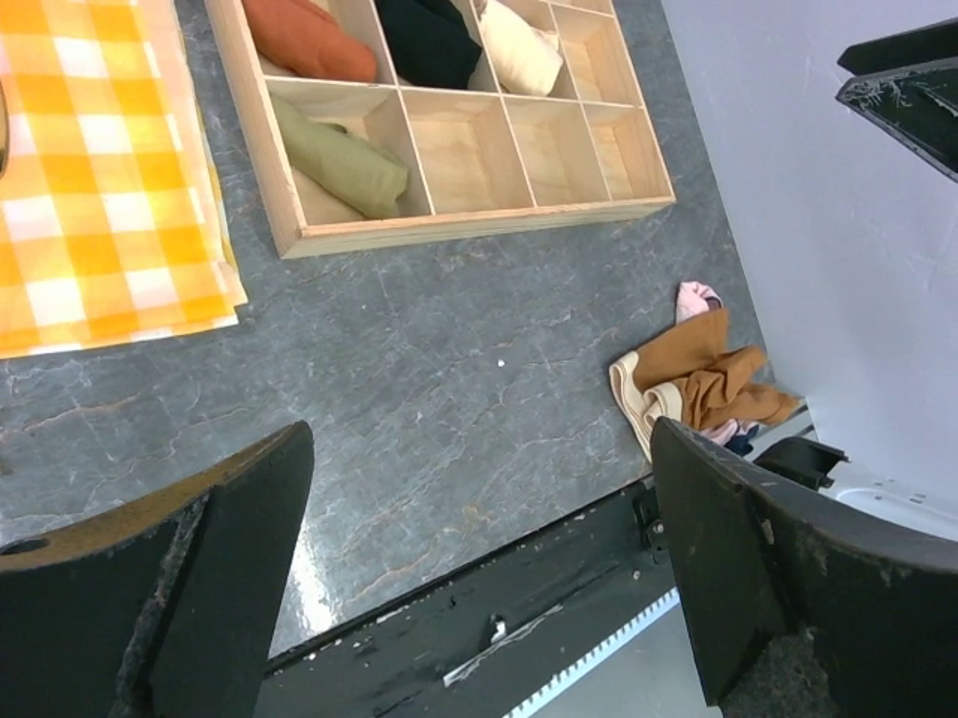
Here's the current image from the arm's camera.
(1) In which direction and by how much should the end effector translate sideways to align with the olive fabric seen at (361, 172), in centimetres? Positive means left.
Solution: +9.1
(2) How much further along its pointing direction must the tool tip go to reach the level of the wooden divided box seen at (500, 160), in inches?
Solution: 16.1
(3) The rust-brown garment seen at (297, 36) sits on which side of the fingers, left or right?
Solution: left
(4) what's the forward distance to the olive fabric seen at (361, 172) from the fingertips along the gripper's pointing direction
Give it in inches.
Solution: 12.0
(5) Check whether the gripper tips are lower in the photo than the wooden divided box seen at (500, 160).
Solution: yes
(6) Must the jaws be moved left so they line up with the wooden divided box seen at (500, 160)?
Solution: no
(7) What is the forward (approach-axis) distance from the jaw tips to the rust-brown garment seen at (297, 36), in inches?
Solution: 14.8
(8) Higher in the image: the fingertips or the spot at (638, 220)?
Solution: the spot at (638, 220)
